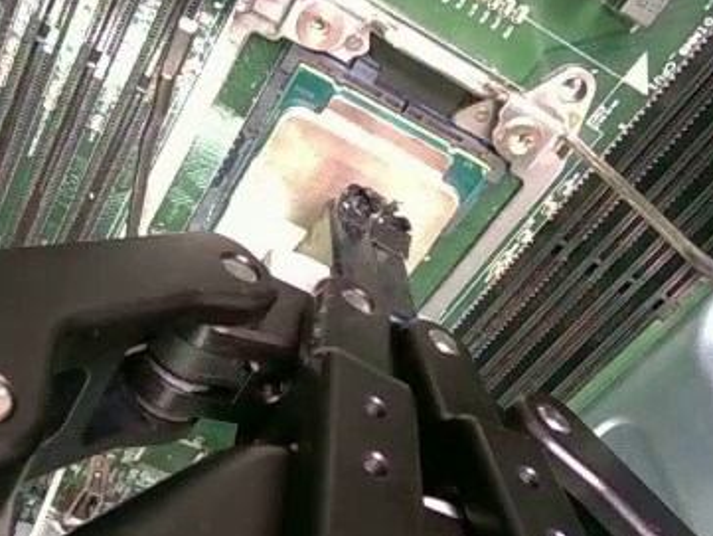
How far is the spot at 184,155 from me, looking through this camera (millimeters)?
162 millimeters
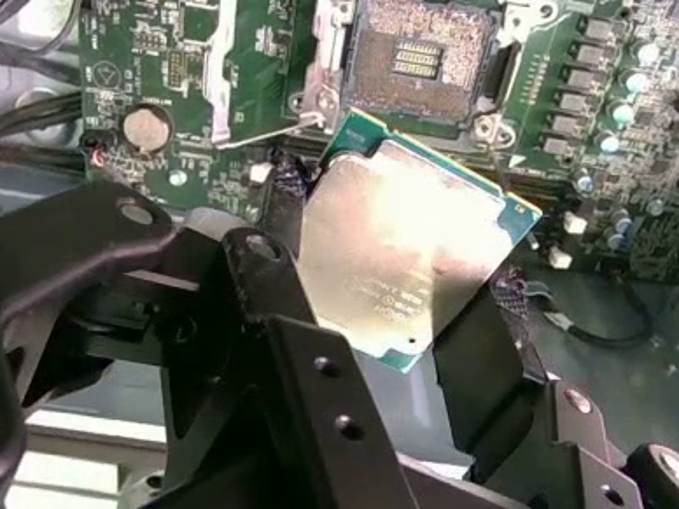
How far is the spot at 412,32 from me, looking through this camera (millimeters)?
291 millimeters
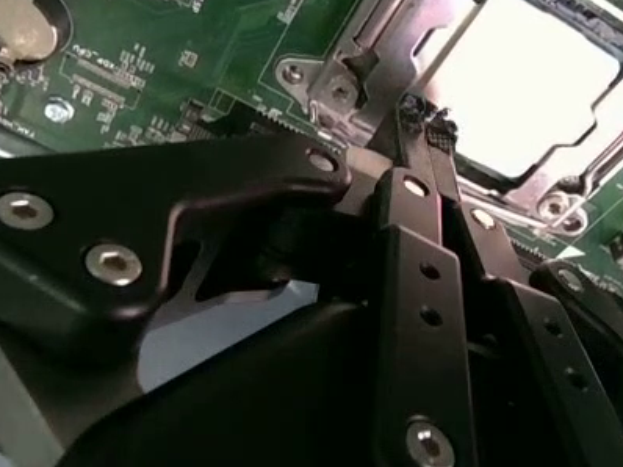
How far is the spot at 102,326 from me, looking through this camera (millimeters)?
69 millimeters
